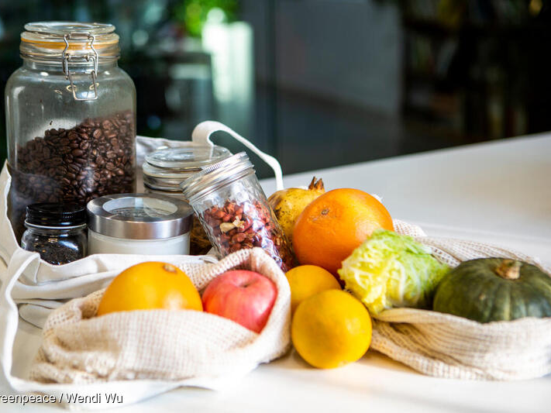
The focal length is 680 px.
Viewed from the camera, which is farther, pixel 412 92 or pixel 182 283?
pixel 412 92

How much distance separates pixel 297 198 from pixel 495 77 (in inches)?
128

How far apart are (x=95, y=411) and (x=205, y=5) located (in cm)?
282

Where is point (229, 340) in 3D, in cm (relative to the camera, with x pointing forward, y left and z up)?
(62, 4, -12)

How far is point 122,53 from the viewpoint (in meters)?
3.00

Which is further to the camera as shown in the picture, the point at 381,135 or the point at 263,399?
the point at 381,135

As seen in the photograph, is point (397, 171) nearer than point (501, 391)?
No

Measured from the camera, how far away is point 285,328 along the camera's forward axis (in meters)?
0.65

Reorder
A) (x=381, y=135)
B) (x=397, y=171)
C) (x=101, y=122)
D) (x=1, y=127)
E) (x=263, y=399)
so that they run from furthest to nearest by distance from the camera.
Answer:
(x=381, y=135) → (x=1, y=127) → (x=397, y=171) → (x=101, y=122) → (x=263, y=399)

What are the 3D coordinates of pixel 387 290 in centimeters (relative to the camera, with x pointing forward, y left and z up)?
(66, -11, -8)

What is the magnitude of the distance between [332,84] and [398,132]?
588 mm

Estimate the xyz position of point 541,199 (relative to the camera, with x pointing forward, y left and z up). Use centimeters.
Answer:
(128, -50, 1)

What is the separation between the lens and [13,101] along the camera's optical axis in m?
0.85

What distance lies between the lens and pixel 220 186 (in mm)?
743

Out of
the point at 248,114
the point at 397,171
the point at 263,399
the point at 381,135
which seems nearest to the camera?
the point at 263,399

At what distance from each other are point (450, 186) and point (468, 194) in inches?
2.4

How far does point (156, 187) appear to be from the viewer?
86 cm

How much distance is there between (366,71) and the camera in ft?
13.0

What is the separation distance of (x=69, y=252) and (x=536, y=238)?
0.71 metres

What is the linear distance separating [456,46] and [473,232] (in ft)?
10.0

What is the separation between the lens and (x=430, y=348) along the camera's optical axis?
2.11 feet

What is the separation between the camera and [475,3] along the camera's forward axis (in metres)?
3.79

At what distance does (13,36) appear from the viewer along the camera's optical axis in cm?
277
